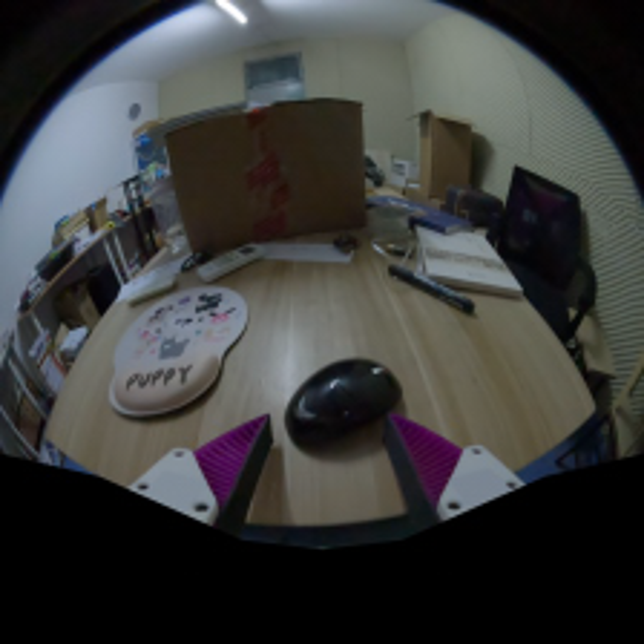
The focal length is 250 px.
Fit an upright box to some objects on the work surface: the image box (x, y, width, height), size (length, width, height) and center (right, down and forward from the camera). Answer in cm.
- black computer mouse: [285, 359, 117, 87], [9.4, 5.1, 4.2], [1.6, 6.7, 19.5] cm

